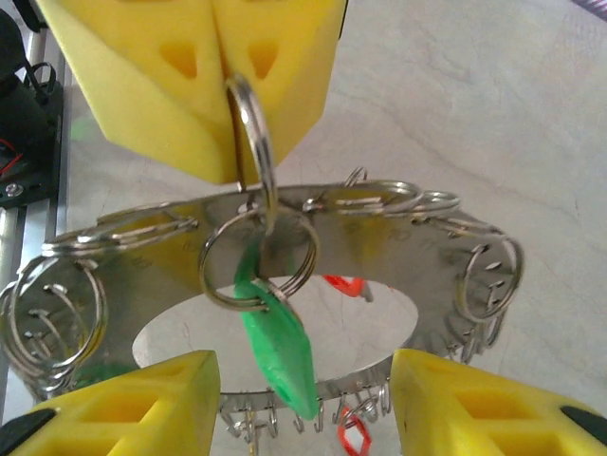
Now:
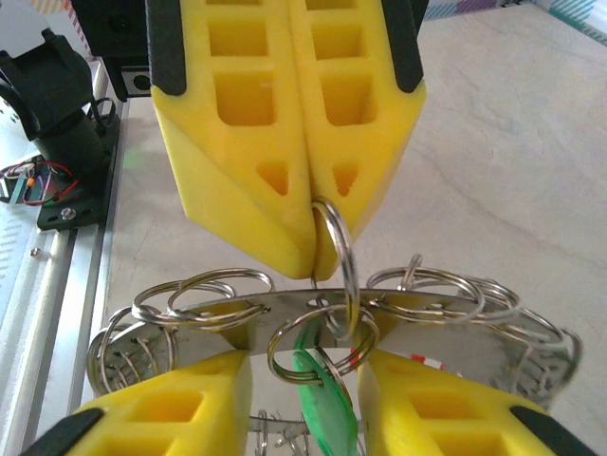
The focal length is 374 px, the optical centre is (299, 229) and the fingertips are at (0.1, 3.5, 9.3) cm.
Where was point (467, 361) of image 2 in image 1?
[418, 280]
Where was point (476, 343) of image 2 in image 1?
[423, 255]
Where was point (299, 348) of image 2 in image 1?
[240, 279]
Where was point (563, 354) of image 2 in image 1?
[507, 267]
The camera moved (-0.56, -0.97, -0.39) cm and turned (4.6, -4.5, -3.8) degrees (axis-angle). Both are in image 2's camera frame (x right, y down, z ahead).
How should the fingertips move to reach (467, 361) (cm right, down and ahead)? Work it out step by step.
Match in image 1: (418, 280)
Lens distortion: small
With the camera's turn undone = (418, 280) rotated by (-4.6, 4.5, 3.8) degrees = (449, 322)
Parallax in y = 322 - 361 = -39 px
Pixels from centre = 322 - 229 = 93 px
Depth = (focal length · move down - pixels from centre · move ahead) / parallax = (374 · (-0.97) - 93 · (-0.39)) / (-39) = (-362.78 - (-36.27)) / (-39) = -326.51 / (-39) = 8.4 cm
Right of the camera = (x - centre x) · depth / focal length = (467 - 299) · 8.4 / 374 = 3.8 cm
Down from the camera = (y - centre y) · depth / focal length = (361 - 229) · 8.4 / 374 = 3.0 cm
From the fingertips = (right, down, depth) - fingertips = (3.8, 3.0, 8.4) - (0.1, 3.5, 9.3) = (3.7, -0.5, -0.9) cm
Between the fingers? maybe
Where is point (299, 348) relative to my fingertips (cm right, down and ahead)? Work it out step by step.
Match in image 1: (240, 279)
Lens distortion: small
With the camera's turn undone = (240, 279) rotated by (-4.6, 4.5, 3.8) degrees = (265, 306)
Parallax in y = 306 - 348 = -42 px
Pixels from centre = 306 - 229 = 77 px
Depth = (focal length · move down - pixels from centre · move ahead) / parallax = (374 · (-0.97) - 77 · (-0.39)) / (-42) = (-362.78 - (-30.03)) / (-42) = -332.75 / (-42) = 7.9 cm
Right of the camera = (x - centre x) · depth / focal length = (299 - 299) · 7.9 / 374 = 0.0 cm
Down from the camera = (y - centre y) · depth / focal length = (348 - 229) · 7.9 / 374 = 2.5 cm
From the fingertips = (right, down, depth) - fingertips = (0.0, 2.5, 7.9) - (0.1, 3.5, 9.3) = (-0.1, -1.0, -1.4) cm
Between the fingers? maybe
